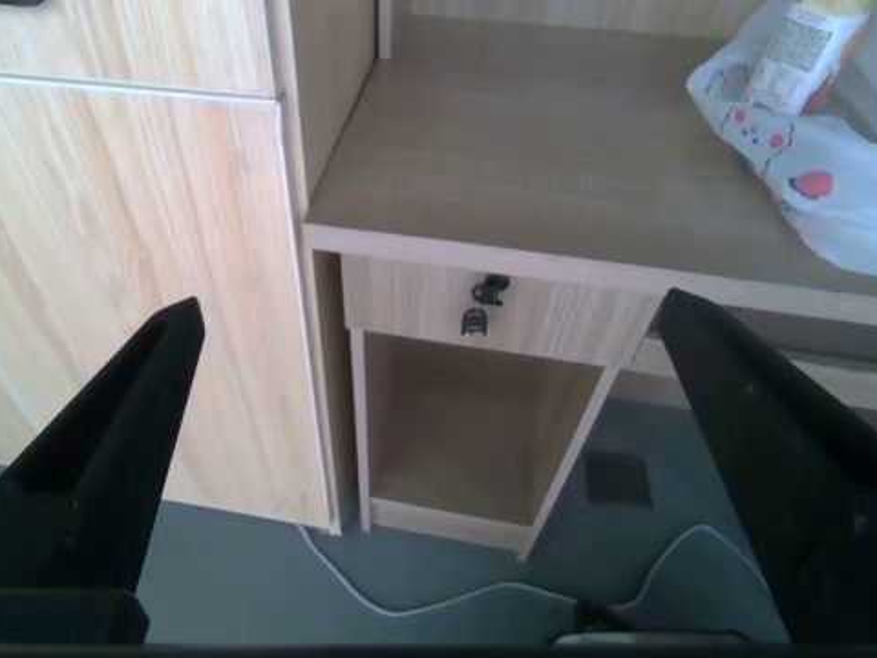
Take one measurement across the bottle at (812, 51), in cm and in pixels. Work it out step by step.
Physical span ≈ 6.1 cm
Edges: (777, 32), (839, 66)
Span in the image = √((839 - 777)² + (66 - 32)²) = 71 px
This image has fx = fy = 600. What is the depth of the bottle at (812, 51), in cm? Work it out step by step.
Distance from the camera = focal length × physical span / span in the image = 600 × 6.1 / 71 = 51.5 cm
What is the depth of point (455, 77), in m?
0.656
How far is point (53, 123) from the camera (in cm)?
45.9
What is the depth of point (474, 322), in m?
0.539
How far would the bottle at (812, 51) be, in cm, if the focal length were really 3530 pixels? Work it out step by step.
Distance from the camera = focal length × physical span / span in the image = 3530 × 6.1 / 71 = 303.3 cm
